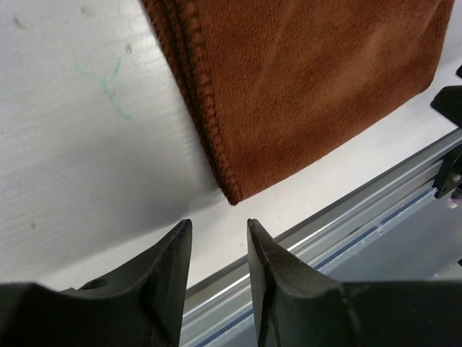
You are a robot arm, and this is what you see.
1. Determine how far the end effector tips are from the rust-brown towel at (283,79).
roughly 7.7 cm
